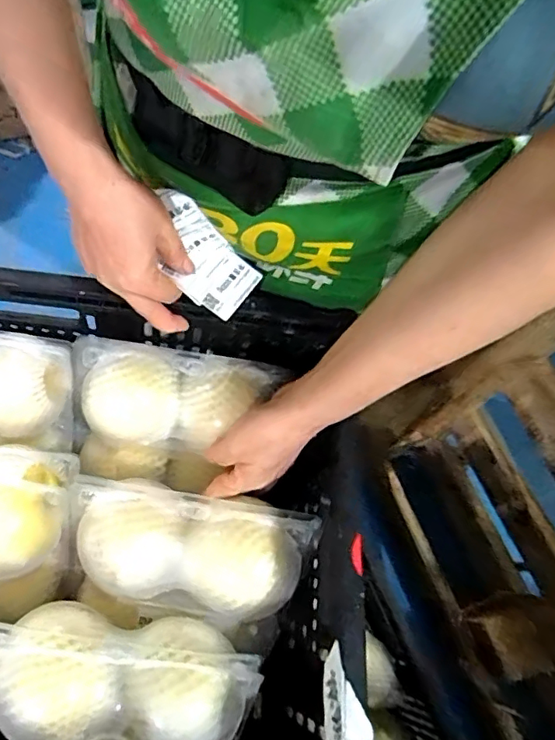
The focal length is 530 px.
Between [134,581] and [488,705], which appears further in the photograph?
[488,705]

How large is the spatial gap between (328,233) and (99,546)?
11.62 inches

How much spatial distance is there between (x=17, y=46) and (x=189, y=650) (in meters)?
0.401

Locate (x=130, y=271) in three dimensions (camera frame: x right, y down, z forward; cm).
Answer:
(-10.7, -6.9, 36.5)

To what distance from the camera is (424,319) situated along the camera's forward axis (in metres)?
0.338

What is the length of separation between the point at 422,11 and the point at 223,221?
0.227m

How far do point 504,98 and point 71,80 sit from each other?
23.8 centimetres

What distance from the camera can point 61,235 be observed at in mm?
1317

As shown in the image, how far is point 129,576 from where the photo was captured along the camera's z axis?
1.310ft

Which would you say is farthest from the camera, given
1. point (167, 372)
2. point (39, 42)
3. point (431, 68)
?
point (167, 372)

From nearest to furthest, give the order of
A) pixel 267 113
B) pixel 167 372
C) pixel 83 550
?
pixel 267 113
pixel 83 550
pixel 167 372

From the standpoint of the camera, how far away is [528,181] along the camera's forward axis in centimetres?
30.2

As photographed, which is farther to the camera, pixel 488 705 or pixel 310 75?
pixel 488 705

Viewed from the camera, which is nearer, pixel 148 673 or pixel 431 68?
pixel 431 68

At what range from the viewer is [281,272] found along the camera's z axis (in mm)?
458

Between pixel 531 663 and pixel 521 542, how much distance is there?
0.202 metres

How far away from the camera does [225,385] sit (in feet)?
1.507

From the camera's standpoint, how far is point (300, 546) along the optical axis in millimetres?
434

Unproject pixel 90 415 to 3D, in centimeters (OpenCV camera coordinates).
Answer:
(-17.2, 4.2, 45.7)

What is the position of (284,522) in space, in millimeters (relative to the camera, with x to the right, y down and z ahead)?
(1, 122, 424)

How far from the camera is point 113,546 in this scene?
40.2 cm

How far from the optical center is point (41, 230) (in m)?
1.287

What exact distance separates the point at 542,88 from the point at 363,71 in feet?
0.189
